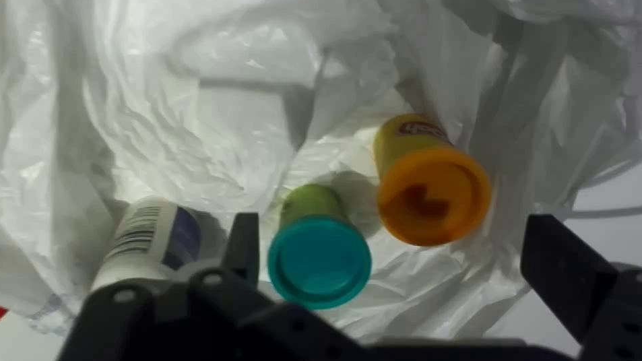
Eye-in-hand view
Prompt: how far away is the spot at pixel column 49, row 192 from the spot at pixel column 298, row 246
Answer in inches.
Response: around 4.6 inches

Prompt: Is the spot at pixel column 333, row 28 out past 20 inches from the camera? (yes/no)
Response: no

Prompt: How far away does the spot at pixel column 49, row 192 sit from the point where this was shot (inches)?
Response: around 8.6 inches

Prompt: Depth to the spot at pixel column 298, row 246, please. Answer in inches.
Response: around 9.1 inches

Prompt: the depth at the spot at pixel column 347, row 282 (inches)?
Response: around 9.4 inches

Prompt: How far from the camera would you say the spot at pixel column 538, row 189 is (inches)?
Response: around 8.9 inches

Prompt: What distance separates the spot at pixel column 521, row 11 from the camera (inches)?
Response: around 8.4 inches

